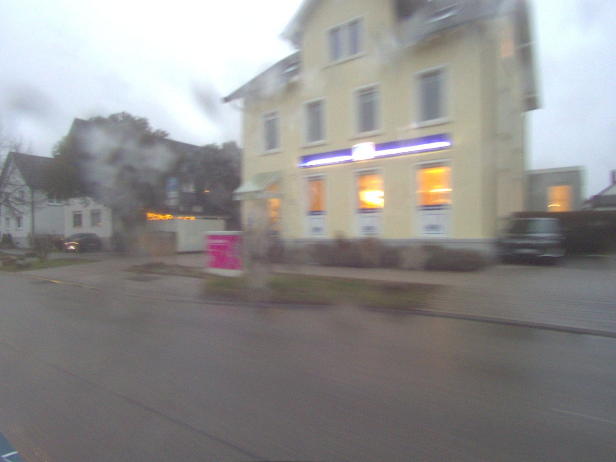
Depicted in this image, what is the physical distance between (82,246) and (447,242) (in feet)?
81.7

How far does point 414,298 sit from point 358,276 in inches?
151

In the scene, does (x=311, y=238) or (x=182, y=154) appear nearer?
(x=311, y=238)

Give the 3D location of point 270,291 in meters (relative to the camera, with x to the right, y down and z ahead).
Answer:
(-0.95, 1.48, 9.70)

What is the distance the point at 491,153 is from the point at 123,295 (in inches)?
510

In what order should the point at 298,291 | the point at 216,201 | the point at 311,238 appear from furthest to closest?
the point at 216,201, the point at 311,238, the point at 298,291

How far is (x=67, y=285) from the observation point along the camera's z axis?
1248cm

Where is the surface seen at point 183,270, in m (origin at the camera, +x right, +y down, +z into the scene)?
(-4.97, 1.54, 15.07)

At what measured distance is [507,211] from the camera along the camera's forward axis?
17.4 m

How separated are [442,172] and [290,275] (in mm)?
7088

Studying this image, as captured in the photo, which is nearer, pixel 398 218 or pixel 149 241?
pixel 398 218

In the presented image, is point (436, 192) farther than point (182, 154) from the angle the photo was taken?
No

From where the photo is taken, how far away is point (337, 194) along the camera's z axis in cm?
1746

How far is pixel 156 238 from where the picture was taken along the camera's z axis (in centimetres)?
2431

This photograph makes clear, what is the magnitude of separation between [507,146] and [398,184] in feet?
18.4

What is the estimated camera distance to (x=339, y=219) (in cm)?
1740

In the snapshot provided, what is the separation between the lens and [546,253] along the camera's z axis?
13.1 metres

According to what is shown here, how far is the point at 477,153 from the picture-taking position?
14133 millimetres

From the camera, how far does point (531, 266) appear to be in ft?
43.6

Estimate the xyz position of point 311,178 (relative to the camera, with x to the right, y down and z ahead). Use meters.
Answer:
(0.14, -2.45, 18.34)

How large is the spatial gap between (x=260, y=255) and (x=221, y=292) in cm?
136

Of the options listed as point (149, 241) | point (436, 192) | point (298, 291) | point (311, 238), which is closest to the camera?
point (298, 291)

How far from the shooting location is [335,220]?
57.5ft
